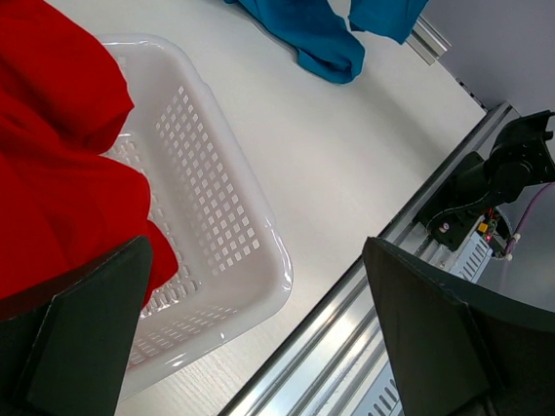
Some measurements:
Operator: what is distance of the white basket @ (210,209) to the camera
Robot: Looks like 345 mm.
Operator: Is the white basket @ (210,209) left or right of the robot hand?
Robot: My answer: left.
